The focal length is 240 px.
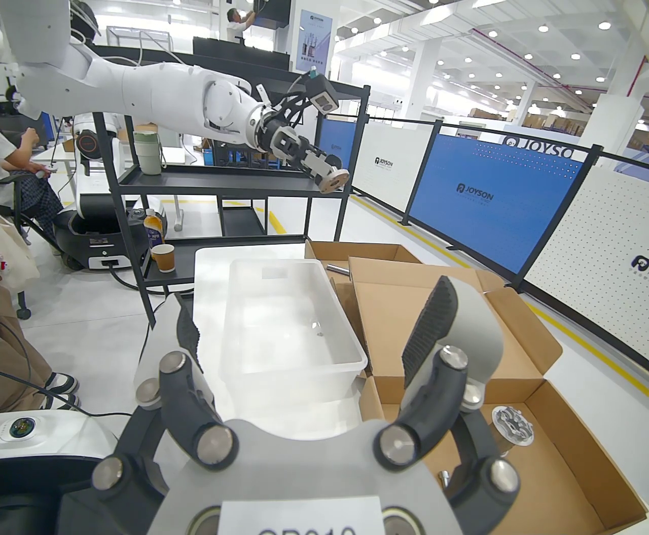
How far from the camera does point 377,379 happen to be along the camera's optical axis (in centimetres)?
35.6

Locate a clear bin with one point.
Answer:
(349, 329)

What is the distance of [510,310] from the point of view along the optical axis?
45.4cm

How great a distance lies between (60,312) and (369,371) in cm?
171.0

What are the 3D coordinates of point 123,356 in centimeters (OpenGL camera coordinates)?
(-89.9, -44.7, -109.4)

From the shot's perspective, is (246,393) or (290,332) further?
(290,332)

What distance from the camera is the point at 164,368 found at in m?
0.074

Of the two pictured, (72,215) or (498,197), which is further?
(498,197)

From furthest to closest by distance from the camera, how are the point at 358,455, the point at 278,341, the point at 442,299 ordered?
the point at 278,341, the point at 442,299, the point at 358,455

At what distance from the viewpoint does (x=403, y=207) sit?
3.032 metres

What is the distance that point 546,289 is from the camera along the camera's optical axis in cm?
174.5

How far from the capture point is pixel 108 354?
3.575ft

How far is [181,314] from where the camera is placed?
94 mm

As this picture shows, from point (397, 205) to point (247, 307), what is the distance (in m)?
2.968

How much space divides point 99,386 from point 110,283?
77.6cm

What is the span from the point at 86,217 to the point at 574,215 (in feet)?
10.515

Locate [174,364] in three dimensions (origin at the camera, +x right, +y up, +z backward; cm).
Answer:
(-4.5, -3.3, -7.5)

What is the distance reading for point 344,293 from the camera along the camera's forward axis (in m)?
0.535
